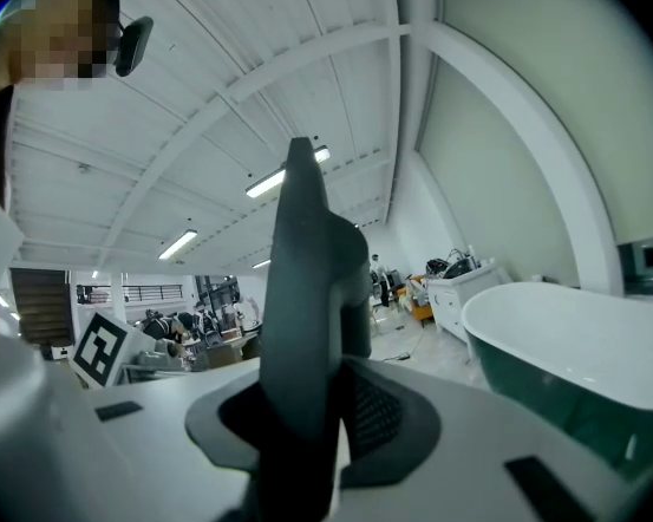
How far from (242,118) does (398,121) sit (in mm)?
1845

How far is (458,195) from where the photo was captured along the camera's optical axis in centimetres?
180.0

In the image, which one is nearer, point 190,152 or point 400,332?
point 190,152

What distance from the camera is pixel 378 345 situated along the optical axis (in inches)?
99.92

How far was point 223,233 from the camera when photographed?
342.8 centimetres

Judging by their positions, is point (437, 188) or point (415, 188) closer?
point (437, 188)

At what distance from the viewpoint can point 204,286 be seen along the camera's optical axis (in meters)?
5.39

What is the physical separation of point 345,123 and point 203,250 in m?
4.02

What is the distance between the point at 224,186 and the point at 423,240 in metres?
3.46

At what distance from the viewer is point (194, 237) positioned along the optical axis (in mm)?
3157

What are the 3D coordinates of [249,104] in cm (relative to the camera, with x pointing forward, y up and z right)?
(132.8, 153.9, -72.6)

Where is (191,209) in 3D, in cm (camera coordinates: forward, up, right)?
(237.3, 84.2, -214.6)

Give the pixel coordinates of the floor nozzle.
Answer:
(306, 281)

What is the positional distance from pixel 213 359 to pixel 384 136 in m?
4.17

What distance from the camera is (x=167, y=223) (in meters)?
2.37

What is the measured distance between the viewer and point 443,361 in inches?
57.08

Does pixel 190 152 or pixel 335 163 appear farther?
pixel 335 163

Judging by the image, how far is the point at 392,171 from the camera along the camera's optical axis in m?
3.00
